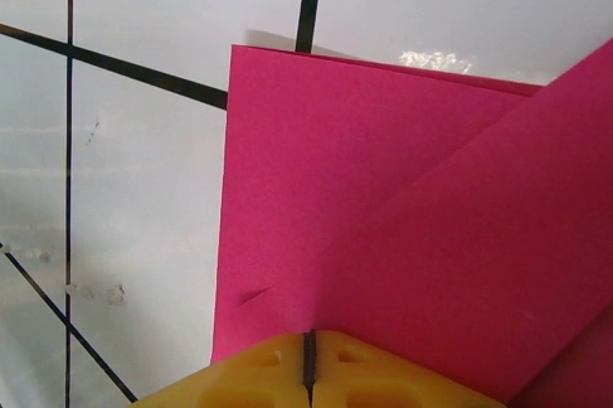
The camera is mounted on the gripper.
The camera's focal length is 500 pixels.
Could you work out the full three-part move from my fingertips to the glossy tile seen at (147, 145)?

4.2 cm to the left, 2.2 cm up and 5.2 cm forward, relative to the hand.

